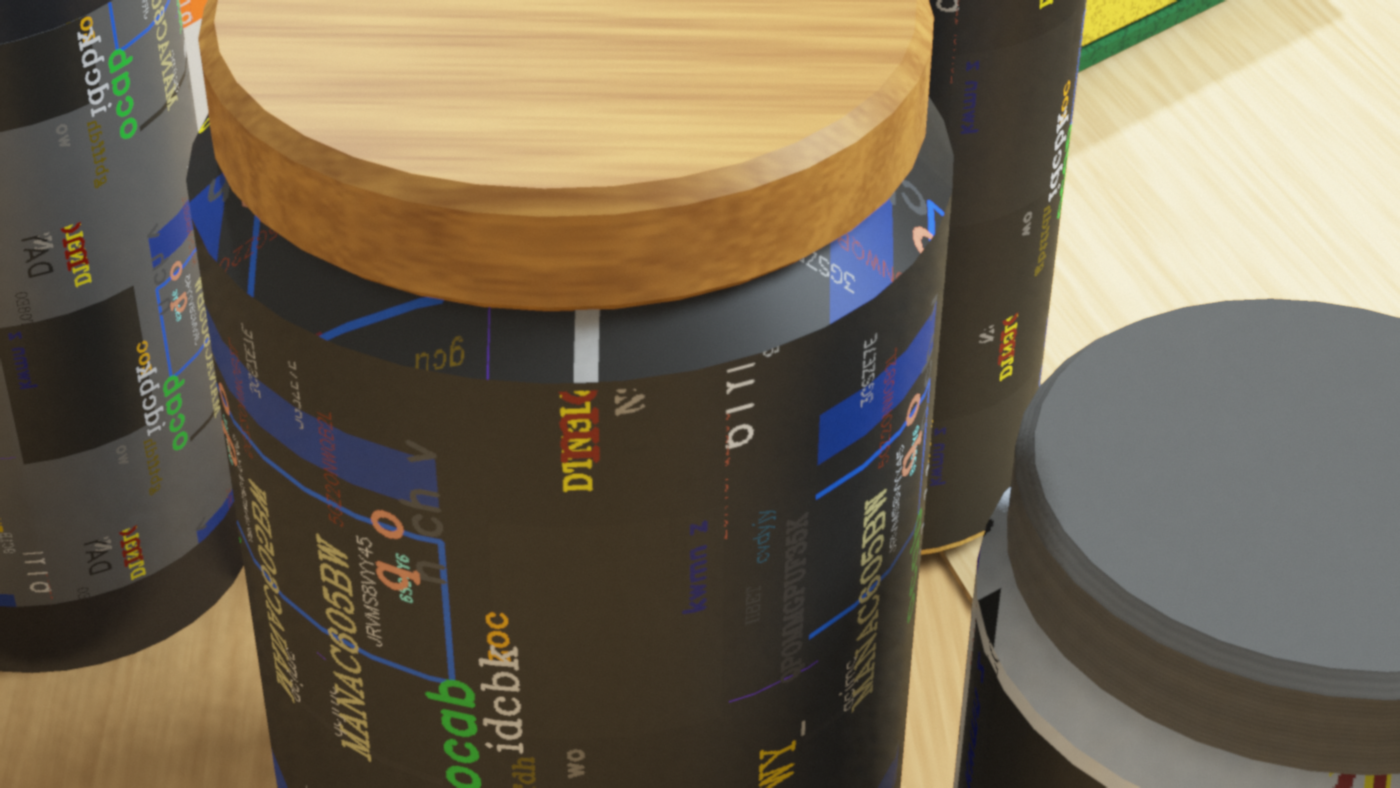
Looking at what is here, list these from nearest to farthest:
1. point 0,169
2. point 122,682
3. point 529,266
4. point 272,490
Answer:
point 529,266, point 272,490, point 0,169, point 122,682

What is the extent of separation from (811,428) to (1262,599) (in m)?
0.051

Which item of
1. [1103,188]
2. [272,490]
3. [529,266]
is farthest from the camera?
[1103,188]

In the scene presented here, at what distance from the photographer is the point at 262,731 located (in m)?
0.381

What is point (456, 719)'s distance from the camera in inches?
10.83

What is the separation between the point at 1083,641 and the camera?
0.255 meters

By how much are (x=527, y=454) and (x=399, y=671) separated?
4.0 centimetres

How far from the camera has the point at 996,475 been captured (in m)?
0.404

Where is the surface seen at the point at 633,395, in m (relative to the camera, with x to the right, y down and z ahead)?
(-0.007, 0.000, 0.244)

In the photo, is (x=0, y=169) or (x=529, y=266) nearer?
(x=529, y=266)

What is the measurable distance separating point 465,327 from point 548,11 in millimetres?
40

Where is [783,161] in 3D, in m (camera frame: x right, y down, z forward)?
(0.008, -0.023, 0.240)

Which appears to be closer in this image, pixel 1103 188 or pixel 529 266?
pixel 529 266

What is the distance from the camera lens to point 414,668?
0.272 meters

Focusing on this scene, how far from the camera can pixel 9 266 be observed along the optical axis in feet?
1.123

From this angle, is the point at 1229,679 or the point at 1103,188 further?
the point at 1103,188

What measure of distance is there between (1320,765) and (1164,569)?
25 mm

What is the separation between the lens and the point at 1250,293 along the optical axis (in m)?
0.474

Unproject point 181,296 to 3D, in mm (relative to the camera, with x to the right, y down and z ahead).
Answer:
(-80, -15, 368)

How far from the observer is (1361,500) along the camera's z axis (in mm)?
261

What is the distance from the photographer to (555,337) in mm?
243

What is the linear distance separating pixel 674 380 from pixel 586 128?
2.7 cm

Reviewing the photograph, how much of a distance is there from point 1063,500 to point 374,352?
7.6cm
